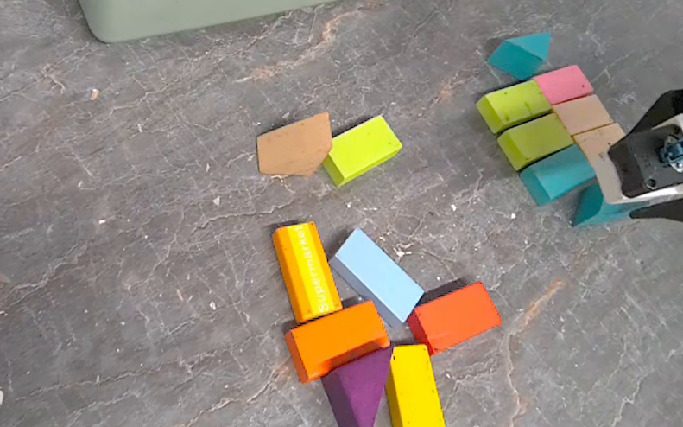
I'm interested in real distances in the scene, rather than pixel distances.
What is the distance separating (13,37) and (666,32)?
65.4 cm

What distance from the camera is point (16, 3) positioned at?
38.2 centimetres

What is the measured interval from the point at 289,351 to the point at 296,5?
0.861 feet

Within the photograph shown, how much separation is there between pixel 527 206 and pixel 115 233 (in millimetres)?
322

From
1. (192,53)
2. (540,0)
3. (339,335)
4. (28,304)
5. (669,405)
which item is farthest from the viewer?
(540,0)

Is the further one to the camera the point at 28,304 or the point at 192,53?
the point at 192,53

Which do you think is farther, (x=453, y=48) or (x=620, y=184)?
(x=453, y=48)

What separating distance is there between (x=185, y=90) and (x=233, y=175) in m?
0.073

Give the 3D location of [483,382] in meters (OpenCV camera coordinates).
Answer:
(0.090, 0.103, 0.415)

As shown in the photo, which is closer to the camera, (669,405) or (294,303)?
(294,303)

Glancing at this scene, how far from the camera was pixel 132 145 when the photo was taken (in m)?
0.378

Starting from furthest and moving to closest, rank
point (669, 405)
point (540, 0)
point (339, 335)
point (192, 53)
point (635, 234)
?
point (540, 0)
point (635, 234)
point (669, 405)
point (192, 53)
point (339, 335)

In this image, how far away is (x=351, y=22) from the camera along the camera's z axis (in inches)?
19.77

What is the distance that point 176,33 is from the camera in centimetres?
42.6

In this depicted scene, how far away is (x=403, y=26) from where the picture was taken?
525 mm

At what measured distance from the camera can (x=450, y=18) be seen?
0.553 meters

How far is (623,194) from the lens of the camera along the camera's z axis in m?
0.391

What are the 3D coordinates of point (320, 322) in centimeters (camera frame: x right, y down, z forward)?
(-1.5, 6.2, 36.9)

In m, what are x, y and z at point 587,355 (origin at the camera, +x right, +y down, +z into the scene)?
(0.172, 0.093, 0.459)

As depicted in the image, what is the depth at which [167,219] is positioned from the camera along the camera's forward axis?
0.370 metres

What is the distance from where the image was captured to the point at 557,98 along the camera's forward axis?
538 mm

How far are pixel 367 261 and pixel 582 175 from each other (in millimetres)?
220

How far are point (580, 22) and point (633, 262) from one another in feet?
0.808
